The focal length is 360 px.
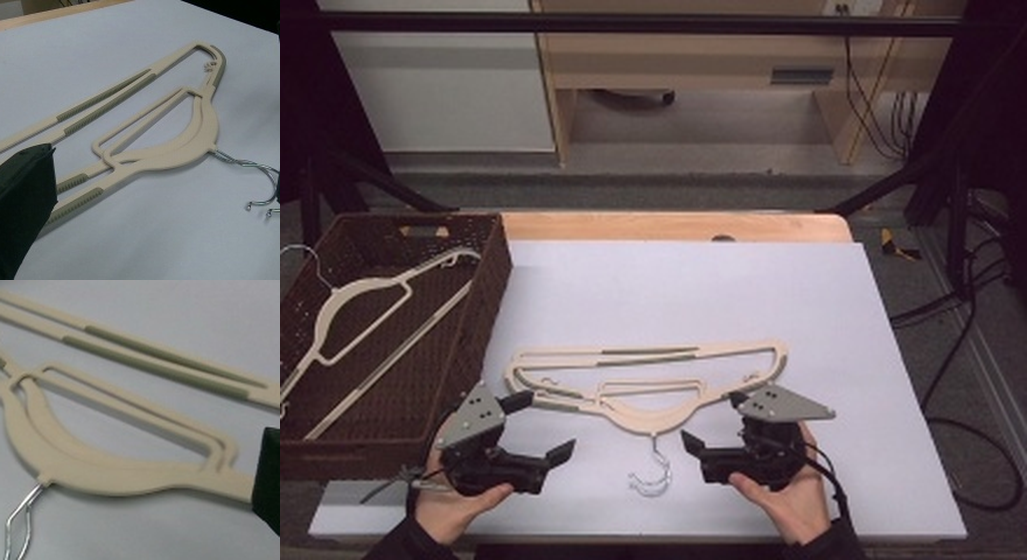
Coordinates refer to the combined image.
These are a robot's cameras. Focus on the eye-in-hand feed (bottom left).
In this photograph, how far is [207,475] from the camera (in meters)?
0.206

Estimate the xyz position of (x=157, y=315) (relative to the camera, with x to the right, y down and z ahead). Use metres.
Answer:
(0.014, -0.090, 0.315)

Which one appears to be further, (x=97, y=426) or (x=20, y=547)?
(x=97, y=426)

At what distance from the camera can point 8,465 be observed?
20.9 centimetres

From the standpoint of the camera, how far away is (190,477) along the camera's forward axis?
0.203 meters

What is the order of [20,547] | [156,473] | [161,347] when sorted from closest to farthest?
[20,547]
[156,473]
[161,347]

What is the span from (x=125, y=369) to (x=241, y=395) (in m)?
0.082

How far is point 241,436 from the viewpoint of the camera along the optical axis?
0.744 feet

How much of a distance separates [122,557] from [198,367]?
150 millimetres

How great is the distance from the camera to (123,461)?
21.2 cm

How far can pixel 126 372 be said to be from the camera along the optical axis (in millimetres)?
266

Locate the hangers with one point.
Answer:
(98, 447)

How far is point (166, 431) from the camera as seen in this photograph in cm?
22.9

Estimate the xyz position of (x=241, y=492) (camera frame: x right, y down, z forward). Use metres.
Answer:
(0.052, 0.038, 0.199)

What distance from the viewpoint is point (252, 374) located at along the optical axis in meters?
0.262

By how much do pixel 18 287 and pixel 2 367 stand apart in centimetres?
13.2

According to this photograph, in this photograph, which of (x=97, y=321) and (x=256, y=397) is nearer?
(x=256, y=397)

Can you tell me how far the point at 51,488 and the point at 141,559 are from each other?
0.063 meters
